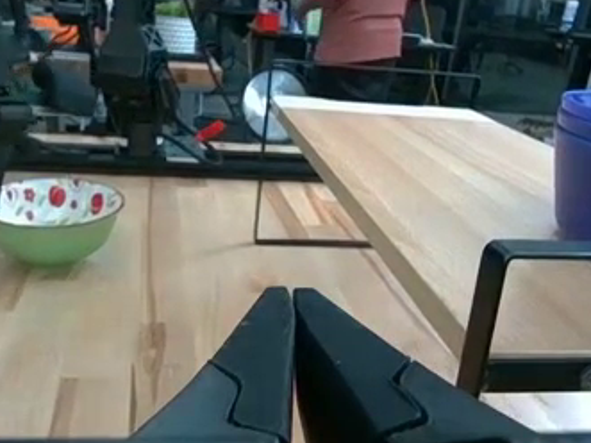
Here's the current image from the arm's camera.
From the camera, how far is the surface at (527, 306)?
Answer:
Its depth is about 200 millimeters.
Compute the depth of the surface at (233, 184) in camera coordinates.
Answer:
Estimated at 739 millimeters.
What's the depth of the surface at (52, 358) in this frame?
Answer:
I'd estimate 372 millimeters.
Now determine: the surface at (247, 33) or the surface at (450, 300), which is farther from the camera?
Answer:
The surface at (247, 33), by depth.
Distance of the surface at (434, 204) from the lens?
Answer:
That's 291 millimeters.
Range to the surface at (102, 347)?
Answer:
Close to 390 millimeters.
